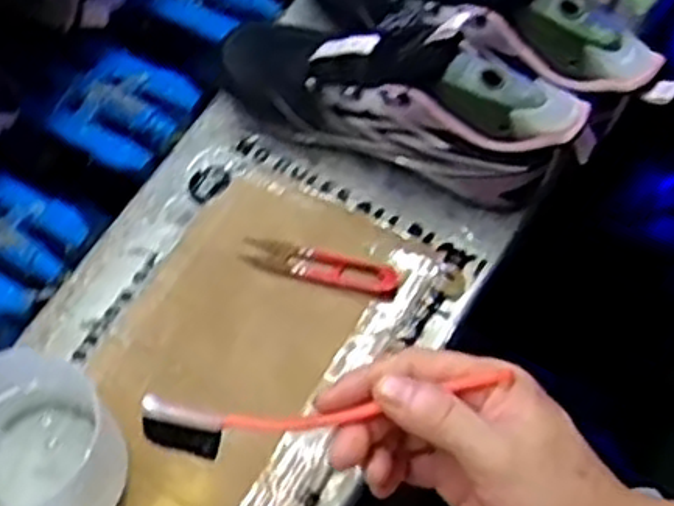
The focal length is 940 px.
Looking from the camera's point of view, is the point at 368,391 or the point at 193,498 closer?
the point at 368,391

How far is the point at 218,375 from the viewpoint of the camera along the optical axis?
23.07 inches

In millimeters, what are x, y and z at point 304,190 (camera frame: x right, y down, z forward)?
(-23, -42, 641)

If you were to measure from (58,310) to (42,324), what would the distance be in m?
0.014

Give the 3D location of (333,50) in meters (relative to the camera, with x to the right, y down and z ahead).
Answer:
(-0.003, -0.130, 0.618)

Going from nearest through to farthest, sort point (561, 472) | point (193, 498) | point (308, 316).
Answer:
1. point (561, 472)
2. point (193, 498)
3. point (308, 316)

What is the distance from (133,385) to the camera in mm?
581

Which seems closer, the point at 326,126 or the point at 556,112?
the point at 556,112

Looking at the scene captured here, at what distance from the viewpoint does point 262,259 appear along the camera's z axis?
616 millimetres

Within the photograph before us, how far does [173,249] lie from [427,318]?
0.171m

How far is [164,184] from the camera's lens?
65.5 centimetres

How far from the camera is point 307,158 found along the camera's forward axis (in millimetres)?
659

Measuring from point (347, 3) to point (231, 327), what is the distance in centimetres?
25.1

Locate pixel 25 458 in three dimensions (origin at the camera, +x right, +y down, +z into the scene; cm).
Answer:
(-18.1, 12.0, 52.9)

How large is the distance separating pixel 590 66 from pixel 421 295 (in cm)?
17.5

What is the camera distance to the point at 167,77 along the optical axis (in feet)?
2.403

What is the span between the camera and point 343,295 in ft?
1.971

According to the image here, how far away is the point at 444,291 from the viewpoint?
1.997ft

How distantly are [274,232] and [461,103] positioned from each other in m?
0.144

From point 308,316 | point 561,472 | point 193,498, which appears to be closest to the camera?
point 561,472

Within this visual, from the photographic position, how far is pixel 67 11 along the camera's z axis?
0.706 m

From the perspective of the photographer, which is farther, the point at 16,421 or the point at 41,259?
the point at 41,259

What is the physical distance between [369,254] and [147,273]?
148mm
